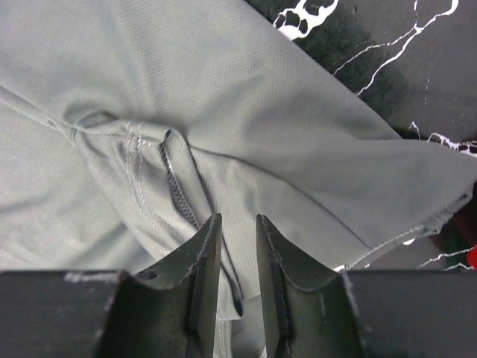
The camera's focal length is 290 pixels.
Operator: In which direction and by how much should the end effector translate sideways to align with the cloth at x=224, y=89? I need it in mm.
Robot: 7 to the left
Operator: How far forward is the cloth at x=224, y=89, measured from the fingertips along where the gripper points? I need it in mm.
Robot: 60
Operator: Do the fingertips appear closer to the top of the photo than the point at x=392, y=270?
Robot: yes
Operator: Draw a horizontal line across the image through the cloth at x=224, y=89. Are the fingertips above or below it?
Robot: below
